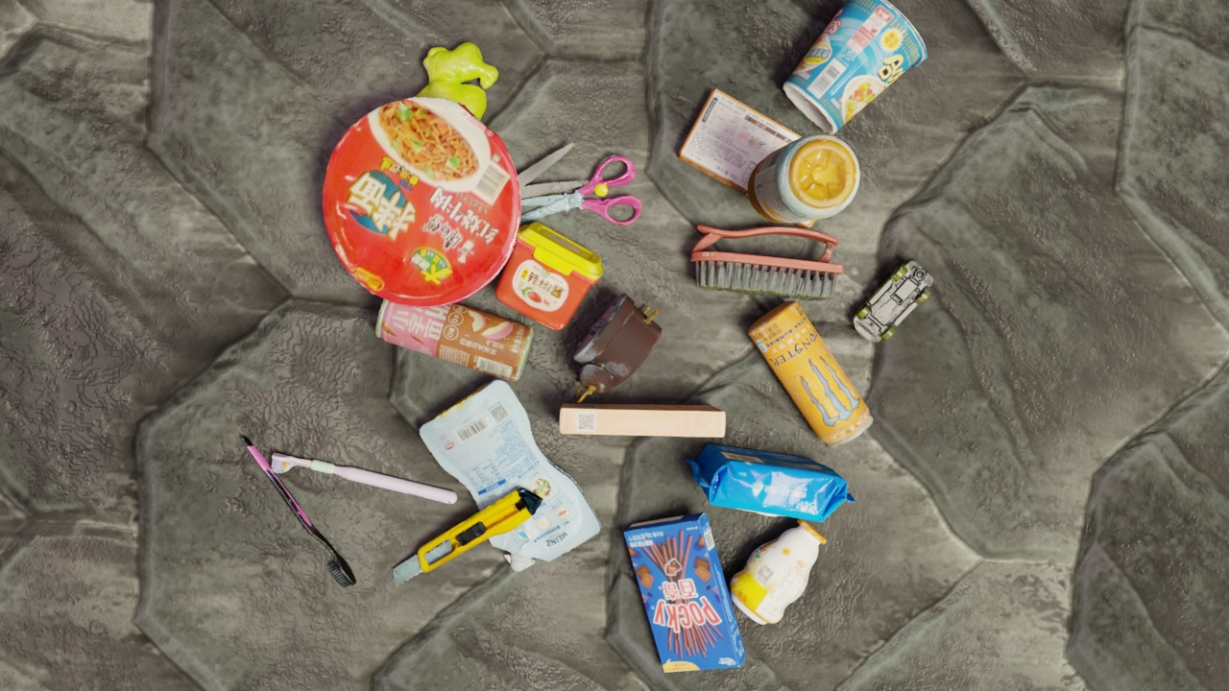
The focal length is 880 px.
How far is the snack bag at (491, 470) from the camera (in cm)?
89.3
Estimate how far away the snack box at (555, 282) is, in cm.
86.4
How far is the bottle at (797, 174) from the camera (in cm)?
77.9
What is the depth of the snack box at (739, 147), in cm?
88.5
